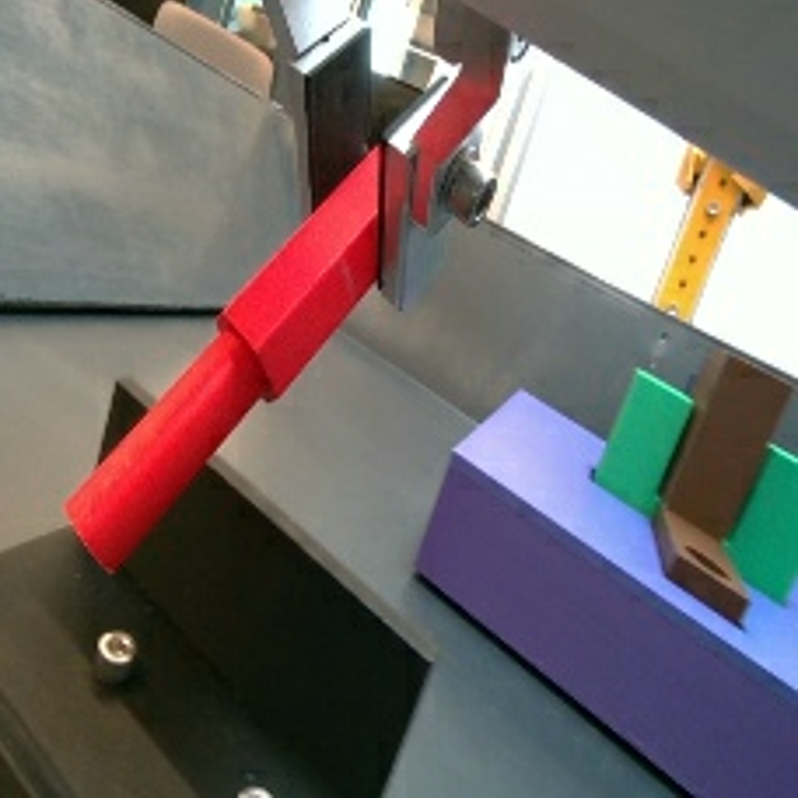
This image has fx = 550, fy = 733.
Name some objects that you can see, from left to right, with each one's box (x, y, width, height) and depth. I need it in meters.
1. metal screw: [94, 630, 42, 56]; 0.149 m
2. beige chair: [154, 0, 119, 98]; 1.842 m
3. purple block: [416, 392, 382, 406]; 0.245 m
4. metal screw: [441, 150, 56, 78]; 0.118 m
5. green plastic block: [595, 371, 98, 147]; 0.308 m
6. yellow metal post: [654, 147, 112, 175]; 0.514 m
7. brown plastic bracket: [654, 350, 137, 273]; 0.277 m
8. green plastic block: [728, 444, 70, 158]; 0.285 m

